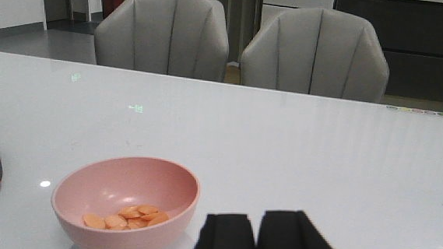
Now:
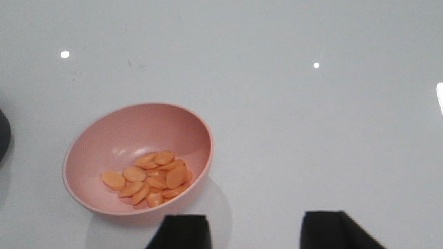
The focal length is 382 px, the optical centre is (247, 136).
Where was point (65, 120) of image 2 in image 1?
[56, 177]
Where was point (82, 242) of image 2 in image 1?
out of view
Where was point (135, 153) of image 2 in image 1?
[121, 202]
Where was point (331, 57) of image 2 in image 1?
[309, 159]
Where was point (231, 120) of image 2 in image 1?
[215, 192]
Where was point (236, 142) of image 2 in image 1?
[217, 209]
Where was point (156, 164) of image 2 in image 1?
[140, 213]
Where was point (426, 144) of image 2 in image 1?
[395, 230]
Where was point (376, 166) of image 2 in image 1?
[349, 242]
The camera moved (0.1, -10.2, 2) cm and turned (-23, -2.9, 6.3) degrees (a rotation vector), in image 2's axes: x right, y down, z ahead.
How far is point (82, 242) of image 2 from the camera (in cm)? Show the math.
Same point in image 1: out of view, so can't triangulate
Depth by eye ≈ 35.4 cm
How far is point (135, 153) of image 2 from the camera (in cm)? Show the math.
Same point in image 1: (121, 202)
Lens distortion: small
With the camera's turn undone = (121, 202) rotated by (23, 2.9, -6.3) degrees = (141, 59)
Disparity in y = 59 - 153 = -94 px
Pixels from centre = 59 - 136 = -77 px
Depth = (focal length * move down - pixels from centre * move ahead) / disparity = (382 * (-10.2) - (-77) * 2) / (-94) = (-3896.4 - (-154)) / (-94) = -3742.4 / (-94) = 39.8 cm
